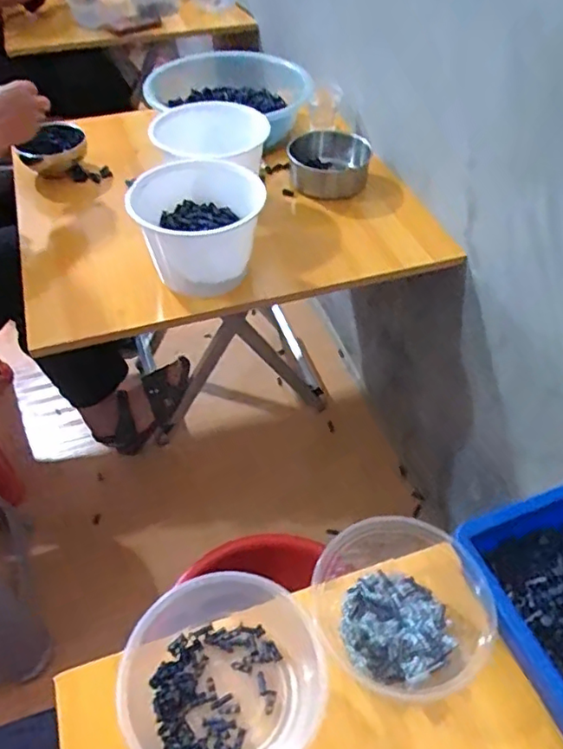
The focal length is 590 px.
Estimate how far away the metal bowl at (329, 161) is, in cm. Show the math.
Edge pixels: (287, 154), (372, 154)
Physical size ≈ 14.2 cm
Apparent size = 372 − 287 = 85 px
Depth = focal length × physical size / apparent size = 590 × 14.2 / 85 = 98.6 cm
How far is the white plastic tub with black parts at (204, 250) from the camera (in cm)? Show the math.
Edge pixels: (124, 202), (266, 202)
Physical size ≈ 19.1 cm
Apparent size = 266 − 124 = 142 px
Depth = focal length × physical size / apparent size = 590 × 19.1 / 142 = 79.4 cm
